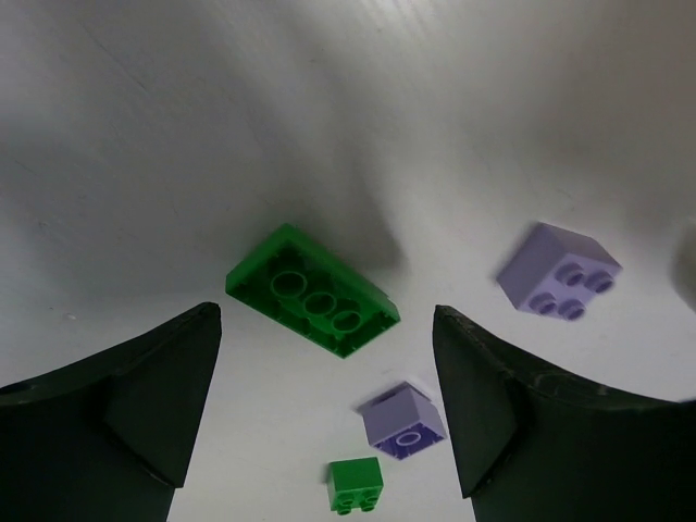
The upturned purple lego at (404, 425) width in m? Just the number. Answer: 0.041
From where the camera stands, is the upturned purple lego at (404, 425) or the long green lego at (312, 305) closer? Answer: long green lego
Figure out whether the light purple lego at (558, 273) or the small green lego at (356, 484) is nearer the camera. Answer: light purple lego
How distant is the long green lego at (312, 305) from the upturned purple lego at (404, 425) in m? Just the number. Answer: 0.093
